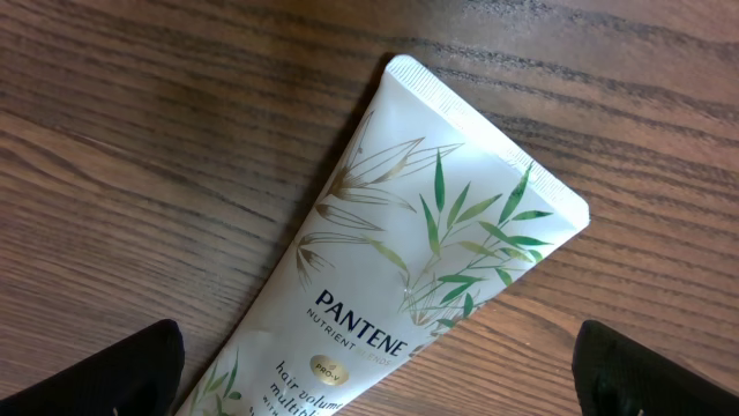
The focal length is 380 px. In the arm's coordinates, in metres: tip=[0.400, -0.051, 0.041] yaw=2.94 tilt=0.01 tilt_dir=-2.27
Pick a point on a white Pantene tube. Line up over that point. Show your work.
White Pantene tube: pixel (442, 213)
Going straight down, the gripper lands at: (367, 304)
Gap right in the image: about 0.022 m
Gap up in the image: about 0.024 m
Image right, in the arm's axes = (cos(yaw), sin(yaw)) = (cos(2.94), sin(2.94)) = (-0.980, 0.200)
Image up, in the arm's axes = (-sin(yaw), cos(yaw)) = (-0.200, -0.980)
Move = gap right * image right + gap up * image up = 0.022 * (-0.980, 0.200) + 0.024 * (-0.200, -0.980) = (-0.026, -0.019) m
New position = tip + move = (0.400, -0.051) + (-0.026, -0.019) = (0.374, -0.070) m
Distance to move = sqrt((-0.026)^2 + (-0.019)^2) = 0.032 m
Lined up to begin with (within 0.02 m)? 0.032 >= 0.02, so no
